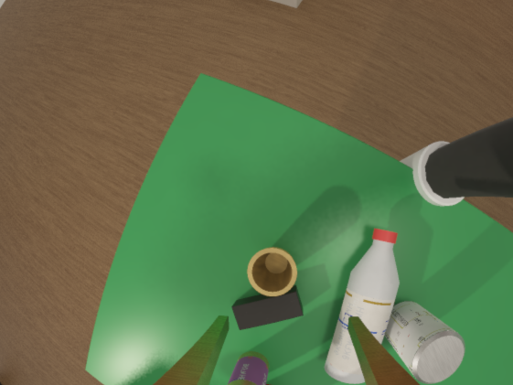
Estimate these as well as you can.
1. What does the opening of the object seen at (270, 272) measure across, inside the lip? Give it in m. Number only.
0.043
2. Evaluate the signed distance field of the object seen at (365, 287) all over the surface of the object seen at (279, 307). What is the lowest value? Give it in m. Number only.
0.045
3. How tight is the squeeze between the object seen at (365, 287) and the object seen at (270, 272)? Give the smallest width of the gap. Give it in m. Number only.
0.069
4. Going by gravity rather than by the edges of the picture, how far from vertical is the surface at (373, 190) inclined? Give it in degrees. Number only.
90
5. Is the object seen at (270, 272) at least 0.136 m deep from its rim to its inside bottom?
No
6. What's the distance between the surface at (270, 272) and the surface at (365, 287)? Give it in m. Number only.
0.123
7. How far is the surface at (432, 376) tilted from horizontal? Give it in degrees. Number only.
0
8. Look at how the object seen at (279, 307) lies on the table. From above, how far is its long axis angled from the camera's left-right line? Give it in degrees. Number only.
16
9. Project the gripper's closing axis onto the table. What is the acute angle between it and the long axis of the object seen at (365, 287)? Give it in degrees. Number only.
78
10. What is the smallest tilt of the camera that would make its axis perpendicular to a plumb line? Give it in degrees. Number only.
80
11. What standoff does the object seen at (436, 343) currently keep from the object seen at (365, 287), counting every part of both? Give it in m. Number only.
0.007
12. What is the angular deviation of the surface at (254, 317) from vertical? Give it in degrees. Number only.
90
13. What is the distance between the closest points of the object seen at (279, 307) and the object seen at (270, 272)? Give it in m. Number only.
0.014
